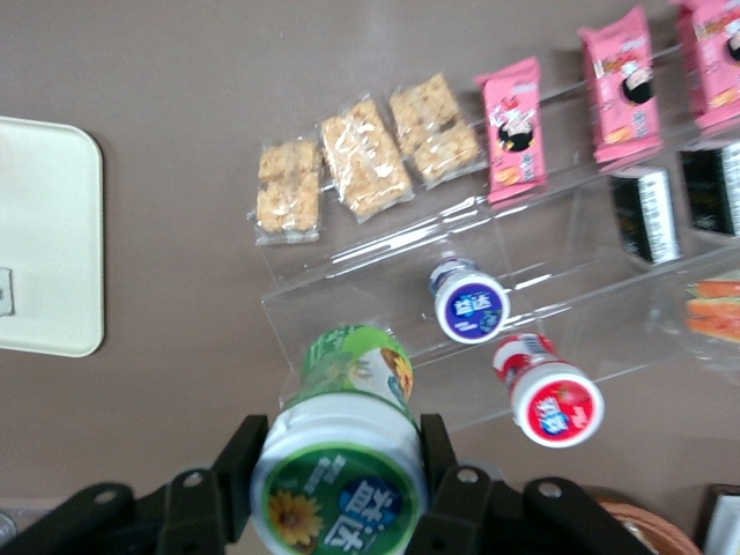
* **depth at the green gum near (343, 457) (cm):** 12
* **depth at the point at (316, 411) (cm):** 13
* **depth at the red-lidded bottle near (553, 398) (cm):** 29
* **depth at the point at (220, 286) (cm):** 52
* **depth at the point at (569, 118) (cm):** 47
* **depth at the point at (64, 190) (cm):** 49
